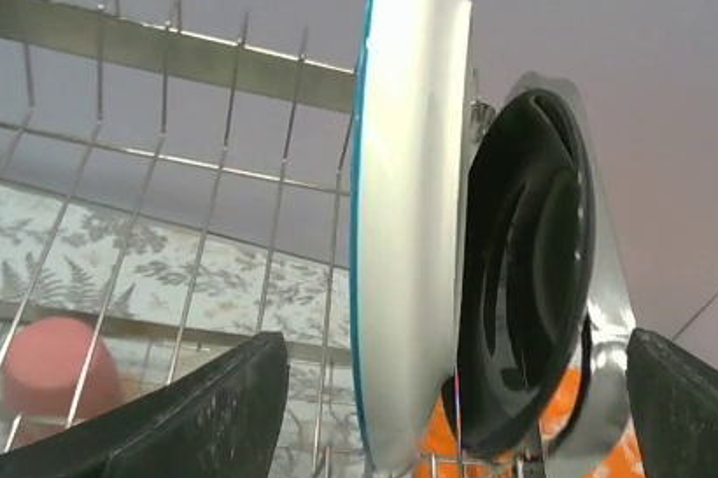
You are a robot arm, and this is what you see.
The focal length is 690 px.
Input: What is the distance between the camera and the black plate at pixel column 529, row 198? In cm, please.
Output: That's 28.7cm.
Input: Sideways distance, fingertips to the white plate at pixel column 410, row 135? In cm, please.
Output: Just about 1.2cm to the left.
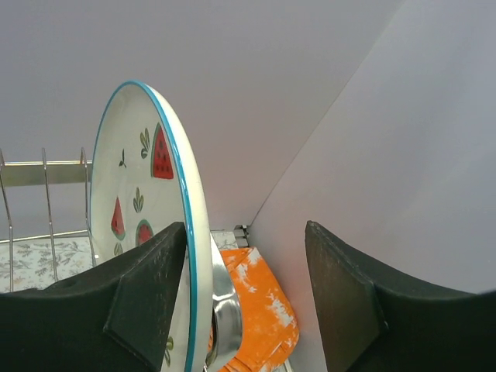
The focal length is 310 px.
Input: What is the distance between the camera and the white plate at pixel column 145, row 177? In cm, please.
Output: That's 20.1cm.
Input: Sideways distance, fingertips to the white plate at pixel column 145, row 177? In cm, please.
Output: Just about 6.7cm to the left.
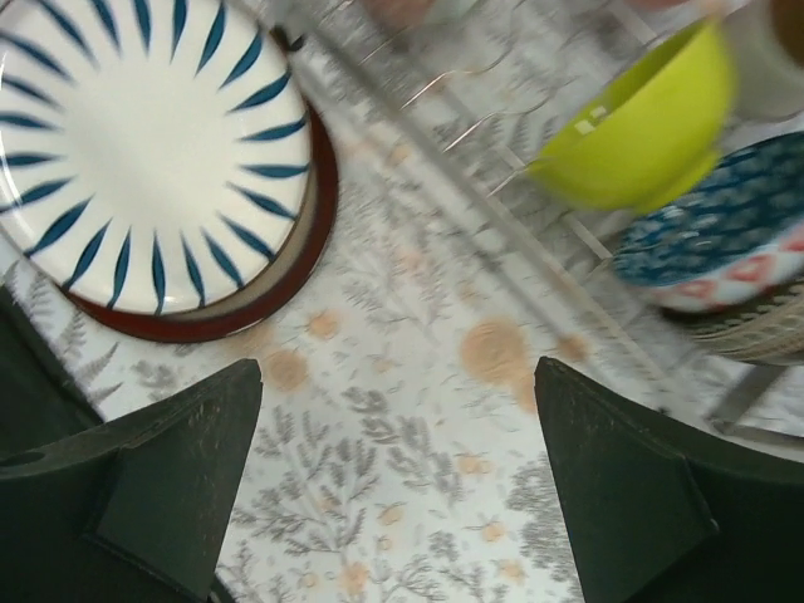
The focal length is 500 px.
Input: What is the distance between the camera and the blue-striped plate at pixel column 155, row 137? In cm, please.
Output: That's 29.8cm.
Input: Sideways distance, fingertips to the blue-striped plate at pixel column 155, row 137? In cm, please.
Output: Just about 15.0cm to the left.
